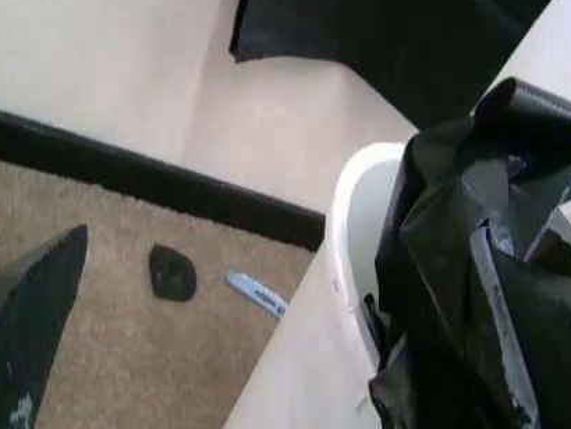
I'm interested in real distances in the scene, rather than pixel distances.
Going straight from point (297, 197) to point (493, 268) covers 537 millimeters.
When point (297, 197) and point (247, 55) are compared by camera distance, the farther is point (297, 197).
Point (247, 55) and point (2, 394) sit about 382 millimeters from each other.
